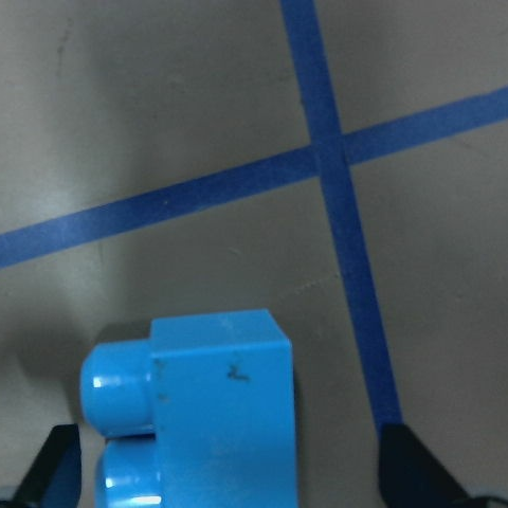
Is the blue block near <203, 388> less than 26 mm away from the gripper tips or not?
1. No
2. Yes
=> 1
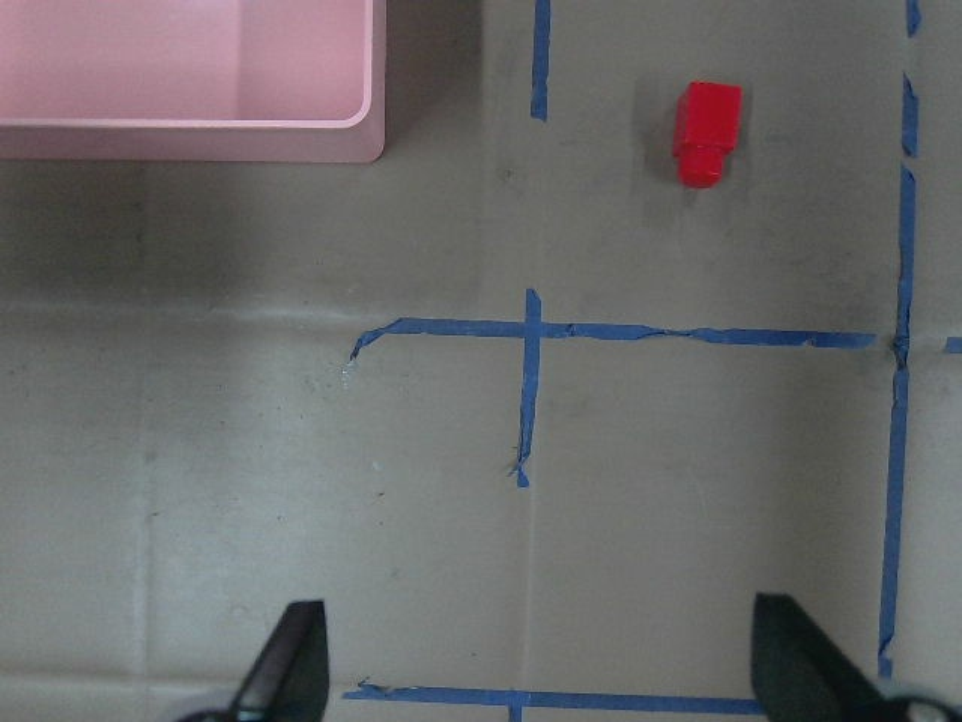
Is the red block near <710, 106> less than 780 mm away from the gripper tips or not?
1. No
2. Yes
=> 2
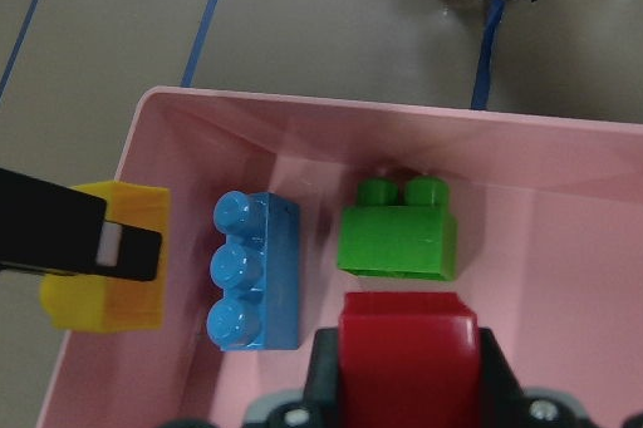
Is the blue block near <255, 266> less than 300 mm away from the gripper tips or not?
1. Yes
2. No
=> 1
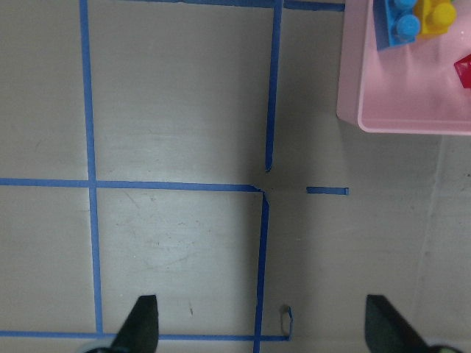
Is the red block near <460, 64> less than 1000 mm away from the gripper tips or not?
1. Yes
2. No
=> 1
